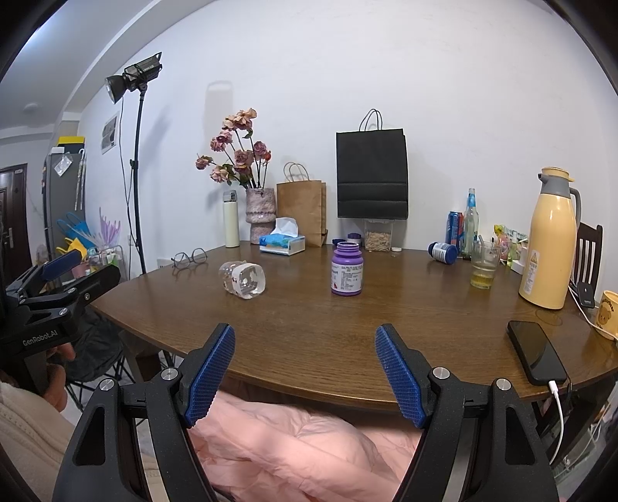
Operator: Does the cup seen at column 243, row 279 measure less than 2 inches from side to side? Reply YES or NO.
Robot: NO
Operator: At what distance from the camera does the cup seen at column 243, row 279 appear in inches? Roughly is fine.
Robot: 17 inches
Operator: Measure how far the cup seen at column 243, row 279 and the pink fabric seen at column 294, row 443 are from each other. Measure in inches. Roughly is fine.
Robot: 12 inches
